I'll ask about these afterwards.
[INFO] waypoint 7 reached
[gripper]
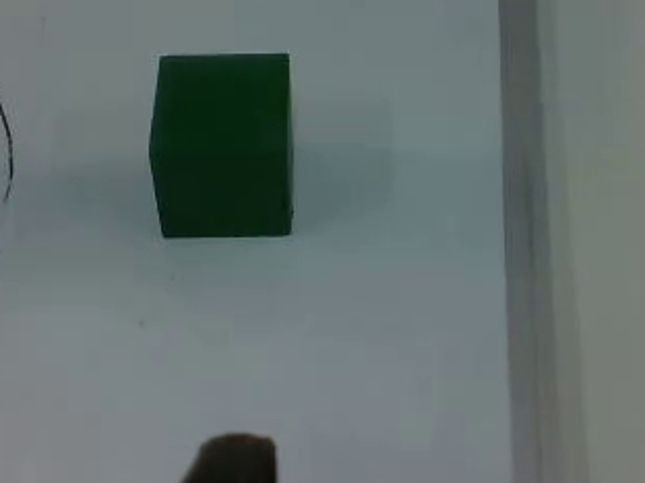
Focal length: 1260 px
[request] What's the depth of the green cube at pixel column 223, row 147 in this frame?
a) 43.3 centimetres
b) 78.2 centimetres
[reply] a
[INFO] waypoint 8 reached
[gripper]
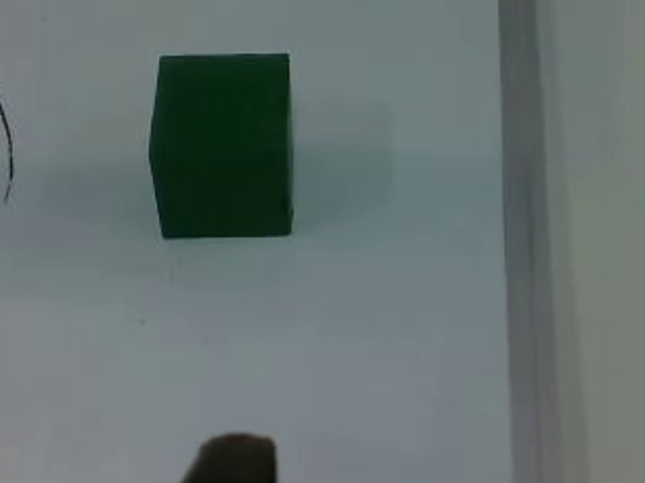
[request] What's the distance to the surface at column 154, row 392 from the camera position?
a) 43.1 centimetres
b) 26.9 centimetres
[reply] a
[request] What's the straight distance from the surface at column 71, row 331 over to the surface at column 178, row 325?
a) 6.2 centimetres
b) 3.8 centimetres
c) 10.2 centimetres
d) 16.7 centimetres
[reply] b
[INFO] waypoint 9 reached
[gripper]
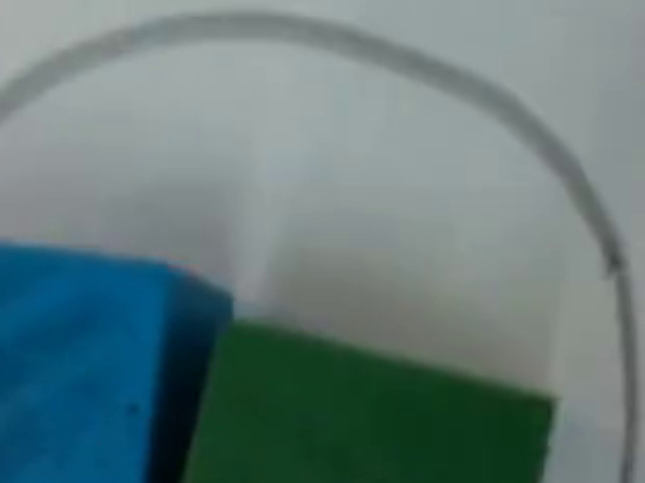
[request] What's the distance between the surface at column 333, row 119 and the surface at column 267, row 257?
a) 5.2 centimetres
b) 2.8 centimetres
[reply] b
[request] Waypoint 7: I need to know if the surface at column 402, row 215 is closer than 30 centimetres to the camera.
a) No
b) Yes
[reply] a
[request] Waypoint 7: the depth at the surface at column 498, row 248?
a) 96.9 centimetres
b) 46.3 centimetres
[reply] b
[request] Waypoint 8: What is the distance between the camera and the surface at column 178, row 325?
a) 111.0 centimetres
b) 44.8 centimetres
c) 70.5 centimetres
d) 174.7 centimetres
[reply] b
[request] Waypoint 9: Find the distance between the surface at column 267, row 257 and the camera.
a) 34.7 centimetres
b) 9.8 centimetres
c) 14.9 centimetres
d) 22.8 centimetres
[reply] d
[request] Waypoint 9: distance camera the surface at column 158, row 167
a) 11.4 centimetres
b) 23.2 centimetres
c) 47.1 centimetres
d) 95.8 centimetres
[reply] b
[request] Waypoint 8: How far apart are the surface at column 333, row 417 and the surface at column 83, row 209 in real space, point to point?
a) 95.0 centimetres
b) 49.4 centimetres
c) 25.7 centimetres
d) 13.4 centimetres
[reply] d
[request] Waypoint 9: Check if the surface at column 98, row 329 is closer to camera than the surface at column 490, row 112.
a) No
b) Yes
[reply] b
